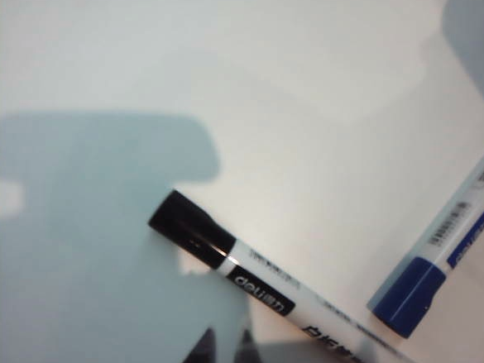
If the black-capped marker seen at (179, 219) tows the blue marker seen at (464, 217) behind it, which way is the pair heading in the image, left or right?
(1) left
(2) right
1
If the blue marker seen at (464, 217) were slid sideways to the nearer side edge of the photo, which edge would it reach, right or left?
(1) left
(2) right
2
